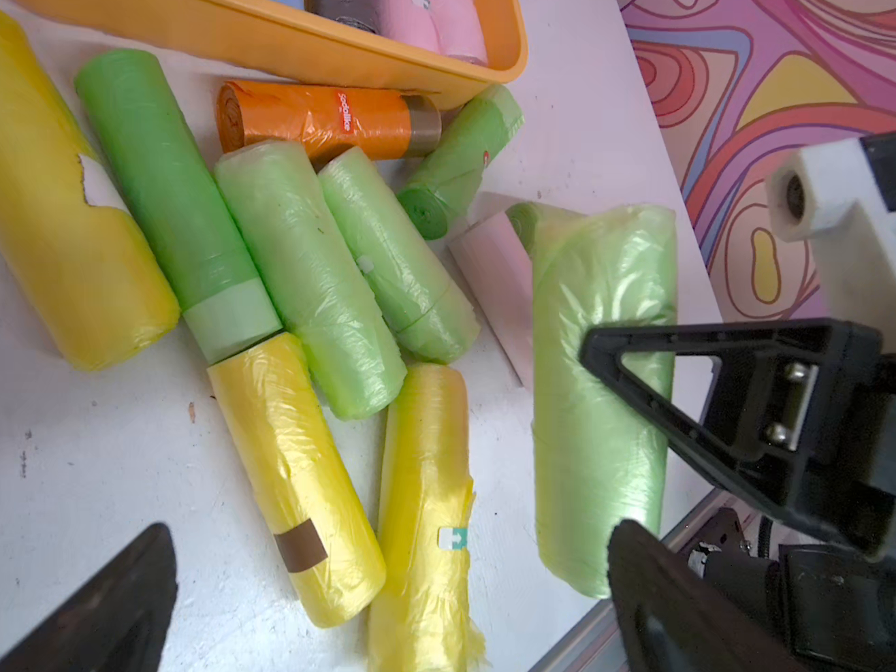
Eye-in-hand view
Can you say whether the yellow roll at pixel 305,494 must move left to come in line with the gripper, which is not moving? no
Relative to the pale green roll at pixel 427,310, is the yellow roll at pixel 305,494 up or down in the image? down
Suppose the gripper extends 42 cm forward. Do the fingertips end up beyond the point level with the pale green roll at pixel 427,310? yes
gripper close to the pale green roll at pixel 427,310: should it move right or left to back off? left
